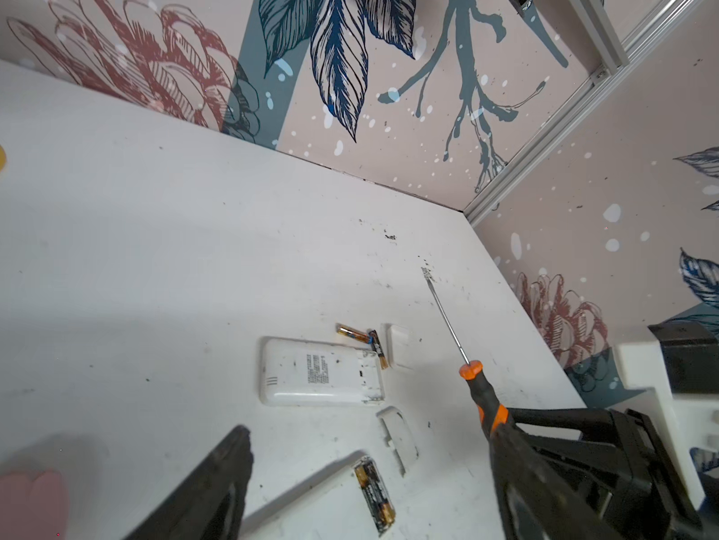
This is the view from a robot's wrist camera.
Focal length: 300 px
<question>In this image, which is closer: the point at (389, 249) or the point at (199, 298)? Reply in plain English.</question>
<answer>Looks like the point at (199, 298).</answer>
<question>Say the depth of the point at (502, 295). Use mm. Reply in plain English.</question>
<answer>It's roughly 640 millimetres from the lens.</answer>
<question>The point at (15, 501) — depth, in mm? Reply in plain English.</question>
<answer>About 146 millimetres from the camera.</answer>
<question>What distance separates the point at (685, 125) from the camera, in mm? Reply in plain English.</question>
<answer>Roughly 515 millimetres from the viewpoint.</answer>
